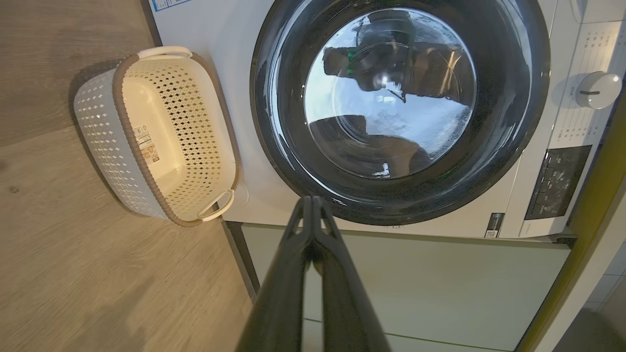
If this photo were cut into a left photo and a right photo, which one, left or right, would the printed notice mostly be missing from?
(A) right
(B) left
(A)
If this photo were rotated a quarter turn anticlockwise, which part would the basket near <153, 118> end up in, top or bottom?
(A) top
(B) bottom
(B)
